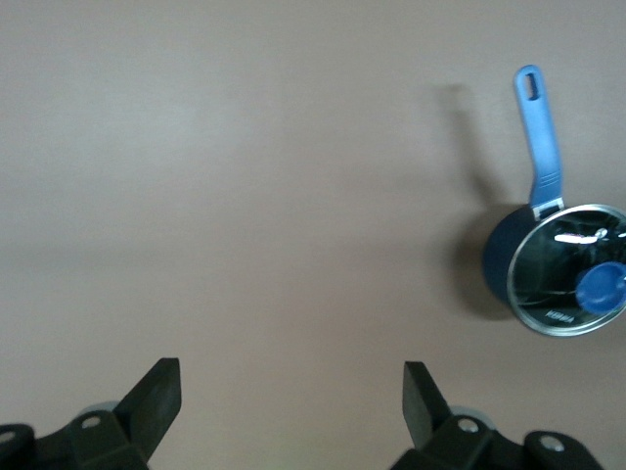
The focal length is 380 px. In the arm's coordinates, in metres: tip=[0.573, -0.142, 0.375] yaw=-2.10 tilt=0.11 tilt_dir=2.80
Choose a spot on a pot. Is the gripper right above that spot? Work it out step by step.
Pot: at (499, 268)
Spot straight below the gripper: (303, 232)
Offset right in the image: about 0.255 m
Offset up in the image: about -0.046 m
Image right, in the arm's axes = (cos(yaw), sin(yaw)) = (cos(-2.10), sin(-2.10)) = (-0.505, -0.863)
Image up, in the arm's axes = (-sin(yaw), cos(yaw)) = (0.863, -0.505)
Move = offset right * image right + offset up * image up = 0.255 * (-0.505, -0.863) + (-0.046) * (0.863, -0.505) = (-0.168, -0.197) m
Target = tip + move = (0.573, -0.142) + (-0.168, -0.197) = (0.405, -0.339) m
Distance to move = sqrt((-0.168)^2 + (-0.197)^2) = 0.259 m
Lined up (within 0.02 m)? 0.259 >= 0.02, so no
